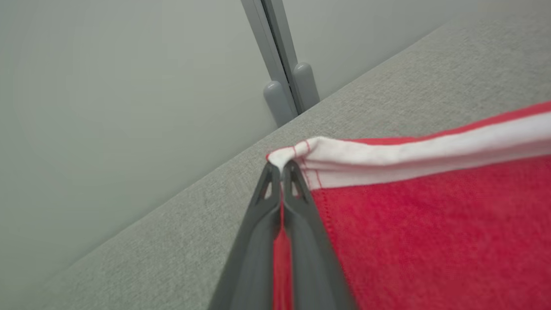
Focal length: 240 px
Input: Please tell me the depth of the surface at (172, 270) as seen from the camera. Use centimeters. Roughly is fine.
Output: 14 centimetres
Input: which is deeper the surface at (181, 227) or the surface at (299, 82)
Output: the surface at (299, 82)
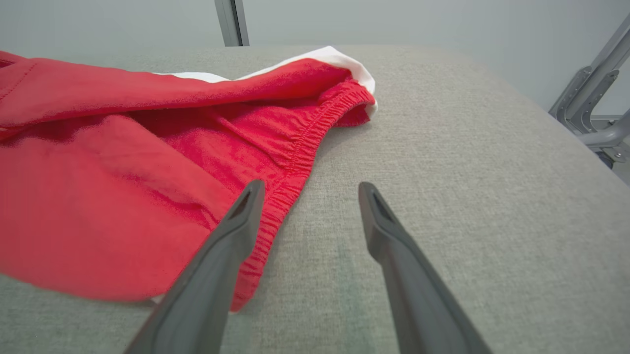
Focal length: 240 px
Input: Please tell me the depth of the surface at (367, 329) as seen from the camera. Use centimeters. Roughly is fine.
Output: 11 centimetres
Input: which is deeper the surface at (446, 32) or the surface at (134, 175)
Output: the surface at (446, 32)
